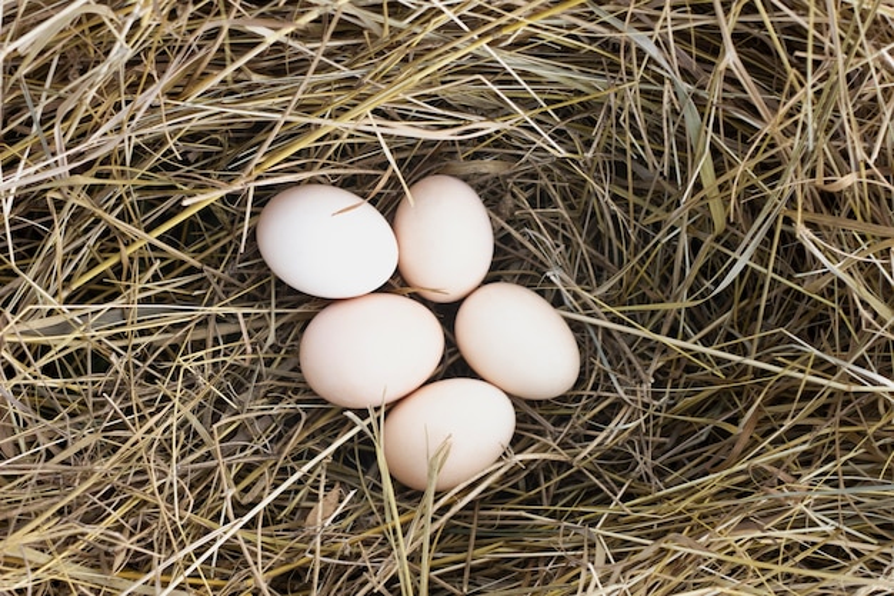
Report the depth value at the white egg at column 370, row 349.
A. 0.817 m
B. 1.232 m
C. 1.858 m
D. 0.542 m
D
Measure the straight-line distance from the surface at column 157, row 468 to the cluster of eggs at column 409, row 329.
A. 0.106 m
B. 0.151 m
A
Length of the straight line joining the surface at column 881, row 126 and the white egg at column 370, row 349?
A. 0.204 m
B. 0.126 m
A
How far away from the viewer does the cluster of eggs sit?
A. 0.275 m
B. 0.547 m
B
